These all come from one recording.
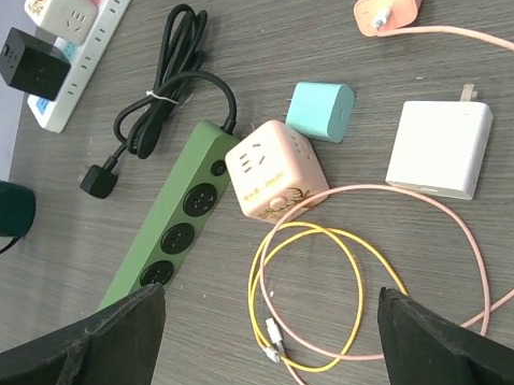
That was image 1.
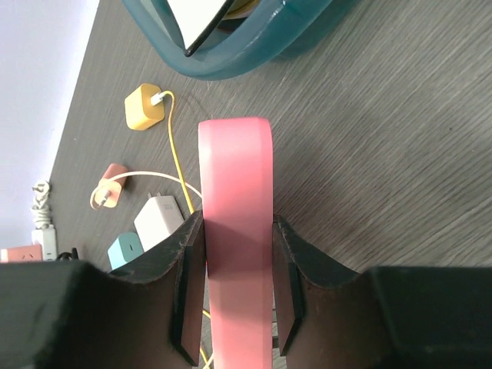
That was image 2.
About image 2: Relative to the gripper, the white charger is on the left.
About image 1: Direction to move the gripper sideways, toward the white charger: right.
